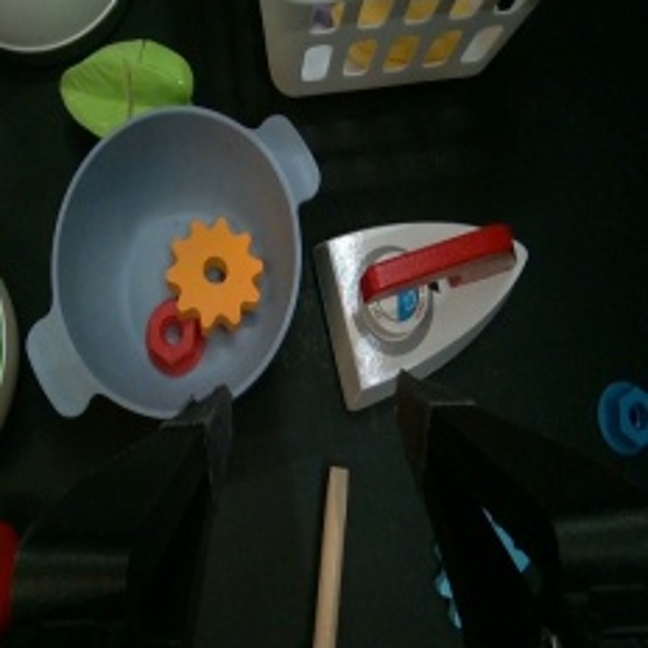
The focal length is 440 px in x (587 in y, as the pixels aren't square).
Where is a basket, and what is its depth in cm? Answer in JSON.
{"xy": [317, 43], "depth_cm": 25.2}
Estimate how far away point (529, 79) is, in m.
0.32
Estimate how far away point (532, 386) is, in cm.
28.1
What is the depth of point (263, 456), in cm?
26.1
